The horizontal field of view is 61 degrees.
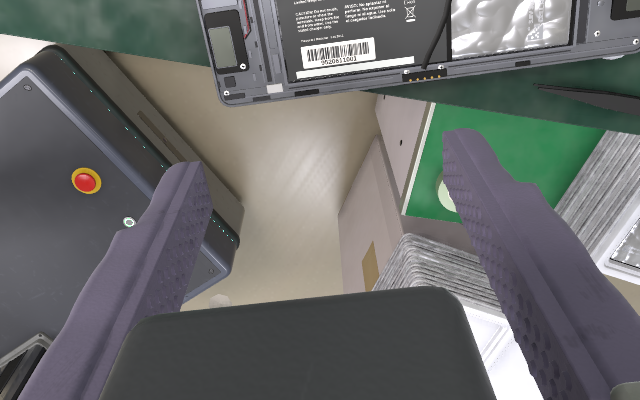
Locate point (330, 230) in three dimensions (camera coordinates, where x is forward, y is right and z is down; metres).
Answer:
(1.260, 0.024, 0.070)

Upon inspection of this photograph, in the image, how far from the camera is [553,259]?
101mm

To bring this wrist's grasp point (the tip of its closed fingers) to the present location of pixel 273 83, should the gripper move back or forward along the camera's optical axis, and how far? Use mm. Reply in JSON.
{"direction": "forward", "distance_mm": 141}

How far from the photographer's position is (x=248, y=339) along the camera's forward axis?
0.047m

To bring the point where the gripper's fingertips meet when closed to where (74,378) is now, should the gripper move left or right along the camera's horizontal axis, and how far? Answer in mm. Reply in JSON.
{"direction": "left", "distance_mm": 41}

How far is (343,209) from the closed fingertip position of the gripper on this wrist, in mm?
1037

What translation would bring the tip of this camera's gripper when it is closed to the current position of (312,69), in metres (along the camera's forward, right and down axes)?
(0.136, -0.005, -0.063)

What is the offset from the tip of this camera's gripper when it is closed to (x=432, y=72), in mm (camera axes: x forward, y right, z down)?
(137, 61, -62)

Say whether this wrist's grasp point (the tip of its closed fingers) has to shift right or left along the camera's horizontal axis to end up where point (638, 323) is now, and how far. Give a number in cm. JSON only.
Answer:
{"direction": "right", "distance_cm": 4.8}

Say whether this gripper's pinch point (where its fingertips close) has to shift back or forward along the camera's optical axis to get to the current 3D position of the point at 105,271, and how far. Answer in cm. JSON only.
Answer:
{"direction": "back", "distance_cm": 5.1}

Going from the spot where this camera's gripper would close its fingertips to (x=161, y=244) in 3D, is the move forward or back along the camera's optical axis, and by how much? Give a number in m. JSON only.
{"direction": "back", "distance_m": 0.043}

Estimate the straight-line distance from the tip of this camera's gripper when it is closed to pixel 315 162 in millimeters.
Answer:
1011

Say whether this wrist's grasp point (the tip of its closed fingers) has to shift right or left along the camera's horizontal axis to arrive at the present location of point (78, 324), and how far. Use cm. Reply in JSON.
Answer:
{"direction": "left", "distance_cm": 4.7}

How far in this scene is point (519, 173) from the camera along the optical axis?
2.383ft

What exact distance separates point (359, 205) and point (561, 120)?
0.751m

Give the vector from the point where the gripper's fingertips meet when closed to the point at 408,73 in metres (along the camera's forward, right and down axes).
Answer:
(0.138, 0.048, -0.061)

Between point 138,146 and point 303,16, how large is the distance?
0.724 meters

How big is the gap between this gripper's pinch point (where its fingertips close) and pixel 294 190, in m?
1.042

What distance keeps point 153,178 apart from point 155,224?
837 millimetres

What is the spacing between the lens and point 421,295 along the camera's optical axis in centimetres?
4.9
